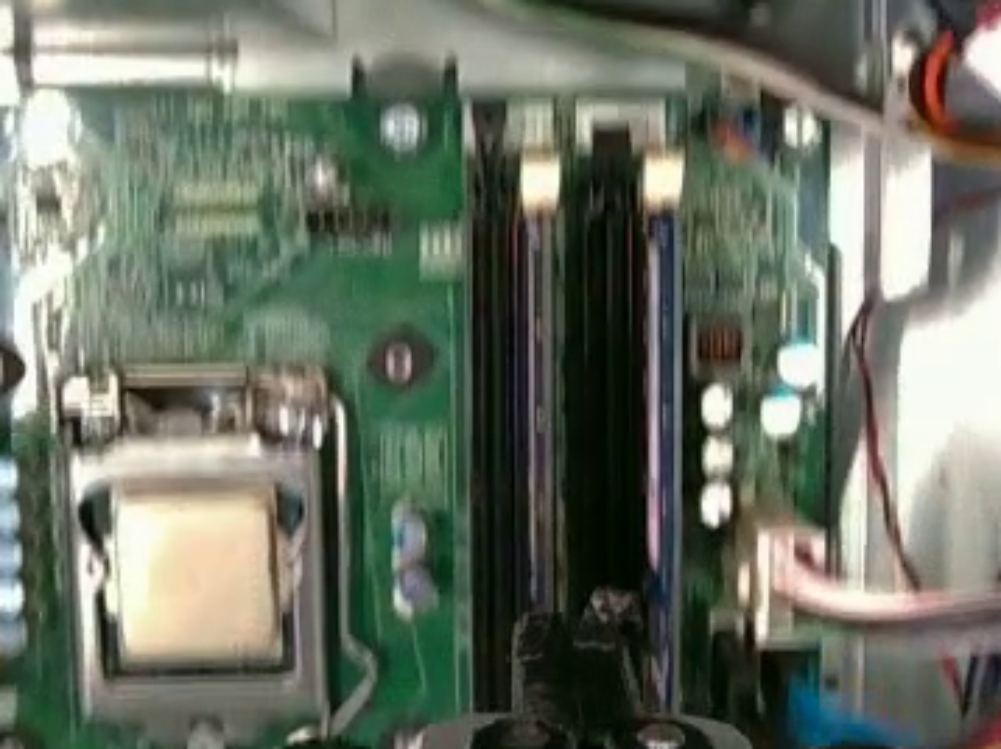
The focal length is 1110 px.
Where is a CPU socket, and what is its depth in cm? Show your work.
Position in the image: (199, 543)
Edges: (192, 437), (205, 719)
Apparent size = sqrt((205 - 192)**2 + (719 - 437)**2) = 282 px
True size ~ 5.4 cm
Distance from the camera = focal length * true size / apparent size = 1110 * 5.4 / 282 = 21.3 cm
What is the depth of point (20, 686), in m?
0.208
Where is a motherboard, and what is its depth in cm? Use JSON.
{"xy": [93, 445], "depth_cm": 20.1}
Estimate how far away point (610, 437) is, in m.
0.202
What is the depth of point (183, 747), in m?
0.209
